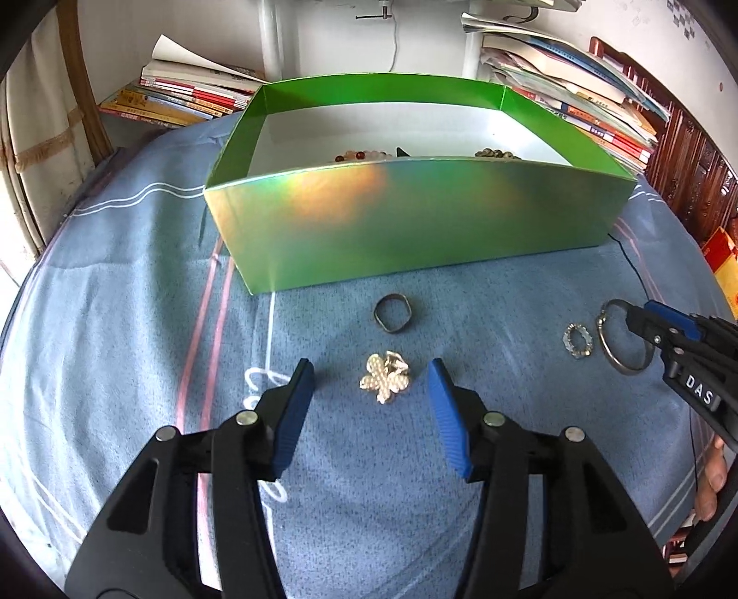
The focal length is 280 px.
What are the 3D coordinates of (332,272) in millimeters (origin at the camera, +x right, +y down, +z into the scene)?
(-19, -11, 152)

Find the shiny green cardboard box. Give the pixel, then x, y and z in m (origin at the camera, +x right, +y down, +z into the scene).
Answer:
(415,221), at (0.023, -0.034, 0.132)

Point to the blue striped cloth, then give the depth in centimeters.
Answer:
(138, 300), 15.1 centimeters

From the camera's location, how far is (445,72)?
431mm

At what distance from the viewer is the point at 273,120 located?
24.2 centimetres

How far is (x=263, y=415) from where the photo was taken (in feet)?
0.252

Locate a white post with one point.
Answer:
(272, 41)

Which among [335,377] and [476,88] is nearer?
[335,377]

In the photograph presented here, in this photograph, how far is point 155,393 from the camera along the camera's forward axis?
0.116 meters

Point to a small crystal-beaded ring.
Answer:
(577, 340)

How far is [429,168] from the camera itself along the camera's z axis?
108 mm

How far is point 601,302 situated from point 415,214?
15.6 centimetres

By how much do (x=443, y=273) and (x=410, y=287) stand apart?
23mm

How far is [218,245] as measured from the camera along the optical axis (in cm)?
18.1

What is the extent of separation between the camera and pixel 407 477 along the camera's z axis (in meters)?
0.102

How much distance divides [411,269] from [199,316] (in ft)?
0.425

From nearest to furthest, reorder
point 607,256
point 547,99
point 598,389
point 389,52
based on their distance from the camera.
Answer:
point 598,389 < point 607,256 < point 547,99 < point 389,52

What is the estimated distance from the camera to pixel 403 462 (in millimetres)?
106

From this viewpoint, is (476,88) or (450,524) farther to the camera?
(476,88)

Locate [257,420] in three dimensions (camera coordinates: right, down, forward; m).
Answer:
(-0.032, 0.037, 0.073)

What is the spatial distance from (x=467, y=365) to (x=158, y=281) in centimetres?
20.3
